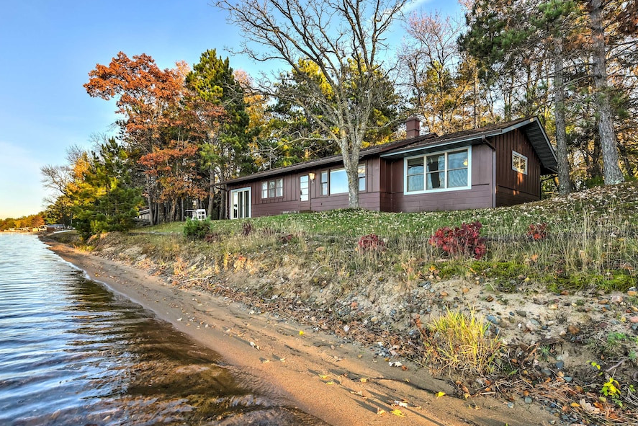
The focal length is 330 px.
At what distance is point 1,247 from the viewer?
26.0 m

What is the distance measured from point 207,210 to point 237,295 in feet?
72.8

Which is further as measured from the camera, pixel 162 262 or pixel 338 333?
pixel 162 262

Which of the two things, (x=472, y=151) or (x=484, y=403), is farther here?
(x=472, y=151)

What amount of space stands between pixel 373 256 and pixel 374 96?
1450cm

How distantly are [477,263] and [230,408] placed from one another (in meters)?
4.39

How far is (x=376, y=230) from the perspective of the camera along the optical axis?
9.30 metres

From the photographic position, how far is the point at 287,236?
9.52m

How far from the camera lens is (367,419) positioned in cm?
294

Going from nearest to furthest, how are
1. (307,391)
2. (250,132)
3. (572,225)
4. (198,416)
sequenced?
(198,416) → (307,391) → (572,225) → (250,132)

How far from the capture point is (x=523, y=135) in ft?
52.2

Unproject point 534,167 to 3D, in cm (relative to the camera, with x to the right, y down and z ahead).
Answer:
(1080, -221, 1730)

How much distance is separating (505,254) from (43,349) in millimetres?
7362

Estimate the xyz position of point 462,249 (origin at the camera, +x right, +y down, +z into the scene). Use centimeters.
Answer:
(257, 68, 606)

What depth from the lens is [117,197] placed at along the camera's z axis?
838 inches

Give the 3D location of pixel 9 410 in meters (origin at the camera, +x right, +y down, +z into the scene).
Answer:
(-2.97, 1.89, 3.01)

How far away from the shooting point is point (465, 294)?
4.96 m

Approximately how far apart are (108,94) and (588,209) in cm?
2731

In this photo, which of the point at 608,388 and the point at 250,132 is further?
the point at 250,132

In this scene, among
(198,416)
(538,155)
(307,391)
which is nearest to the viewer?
(198,416)

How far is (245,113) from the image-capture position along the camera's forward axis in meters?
27.7

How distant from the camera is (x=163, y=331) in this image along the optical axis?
558 centimetres

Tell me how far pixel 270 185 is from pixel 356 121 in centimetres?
720
